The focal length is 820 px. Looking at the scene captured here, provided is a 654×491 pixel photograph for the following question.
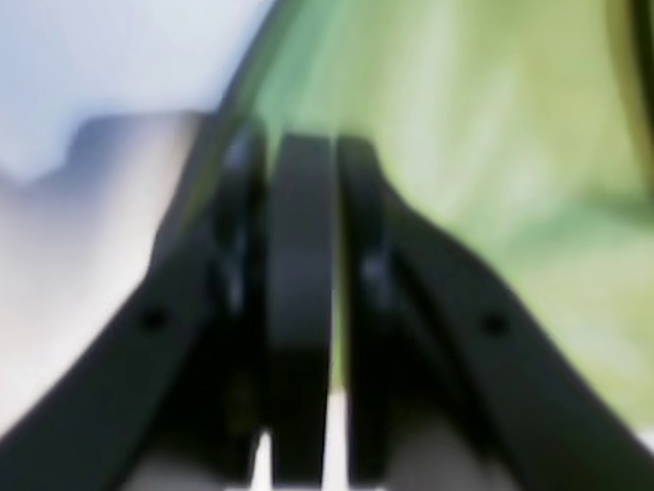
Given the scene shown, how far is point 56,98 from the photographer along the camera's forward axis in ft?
0.41

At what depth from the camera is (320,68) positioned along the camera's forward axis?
12.6cm

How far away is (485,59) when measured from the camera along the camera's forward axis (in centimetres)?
13.7

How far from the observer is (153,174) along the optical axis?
0.435 feet

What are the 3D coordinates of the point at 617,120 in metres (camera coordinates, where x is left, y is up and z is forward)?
(-0.051, 0.022, 0.146)

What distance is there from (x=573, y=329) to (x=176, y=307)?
0.10m

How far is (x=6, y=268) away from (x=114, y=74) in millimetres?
36

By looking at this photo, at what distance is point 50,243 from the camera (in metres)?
0.13

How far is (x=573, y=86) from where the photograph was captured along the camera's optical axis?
14.4 cm

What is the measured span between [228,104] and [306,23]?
0.72 inches

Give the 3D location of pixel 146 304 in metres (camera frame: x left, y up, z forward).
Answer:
(0.019, -0.006, 0.084)

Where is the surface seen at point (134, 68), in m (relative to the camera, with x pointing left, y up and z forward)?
(0.029, 0.027, 0.125)

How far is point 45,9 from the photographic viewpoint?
0.12 m

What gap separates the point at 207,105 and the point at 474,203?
0.05 metres

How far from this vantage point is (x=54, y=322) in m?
0.14

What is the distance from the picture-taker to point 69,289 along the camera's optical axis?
135 millimetres

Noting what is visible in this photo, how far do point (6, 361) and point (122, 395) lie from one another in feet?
0.25
